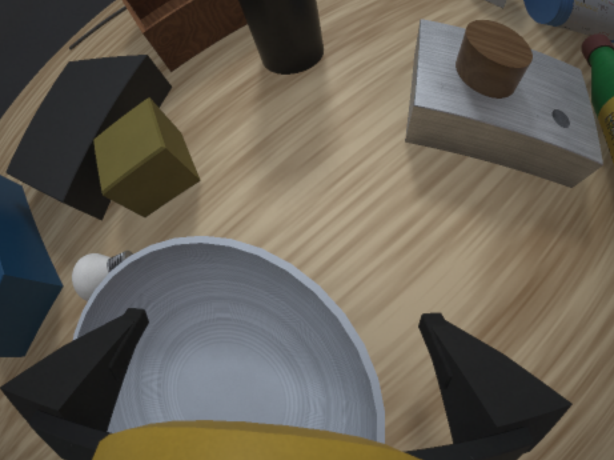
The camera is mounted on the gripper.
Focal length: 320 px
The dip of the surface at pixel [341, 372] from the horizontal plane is 52°.
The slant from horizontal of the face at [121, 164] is 1°.
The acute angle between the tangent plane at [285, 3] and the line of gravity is 0°.
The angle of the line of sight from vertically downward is 18°.
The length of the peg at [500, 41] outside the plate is 25 millimetres.
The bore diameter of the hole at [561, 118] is 13 millimetres.
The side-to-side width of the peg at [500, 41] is 37 millimetres.
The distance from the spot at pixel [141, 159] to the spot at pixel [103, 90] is 91 millimetres.
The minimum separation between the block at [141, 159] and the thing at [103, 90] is 6 millimetres.
